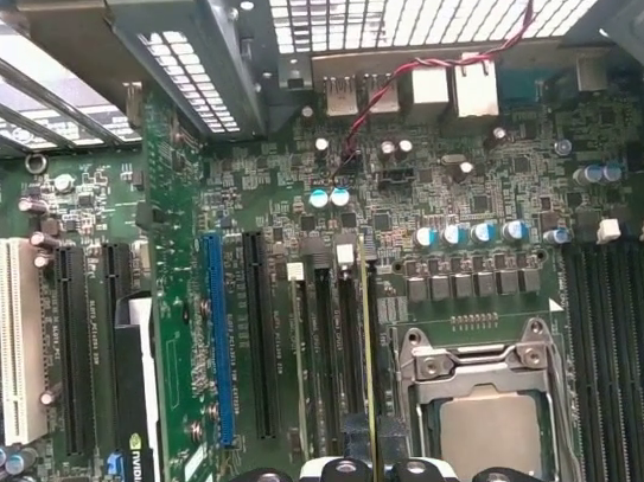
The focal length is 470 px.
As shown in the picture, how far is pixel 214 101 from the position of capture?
0.558 ft

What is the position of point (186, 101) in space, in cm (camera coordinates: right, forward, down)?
(-4.7, 16.7, -4.9)

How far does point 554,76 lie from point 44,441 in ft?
0.913

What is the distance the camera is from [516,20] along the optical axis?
16.8 cm

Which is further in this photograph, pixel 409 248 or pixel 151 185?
pixel 409 248

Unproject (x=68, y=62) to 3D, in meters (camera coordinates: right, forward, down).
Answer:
(-0.070, 0.133, -0.049)

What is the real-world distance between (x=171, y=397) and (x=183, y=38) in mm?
104

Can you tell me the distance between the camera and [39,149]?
214 mm

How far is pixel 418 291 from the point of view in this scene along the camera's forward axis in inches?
8.05

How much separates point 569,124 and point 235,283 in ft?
0.564

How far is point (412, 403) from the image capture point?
204 millimetres

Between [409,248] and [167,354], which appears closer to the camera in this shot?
[167,354]

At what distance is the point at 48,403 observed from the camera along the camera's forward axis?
7.78 inches

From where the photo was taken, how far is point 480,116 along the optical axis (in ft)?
0.620

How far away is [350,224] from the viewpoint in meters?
0.213

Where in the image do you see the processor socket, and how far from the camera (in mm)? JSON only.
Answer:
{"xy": [485, 419], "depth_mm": 198}

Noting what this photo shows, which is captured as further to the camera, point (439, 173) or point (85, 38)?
point (439, 173)

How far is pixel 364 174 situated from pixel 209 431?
0.414 feet
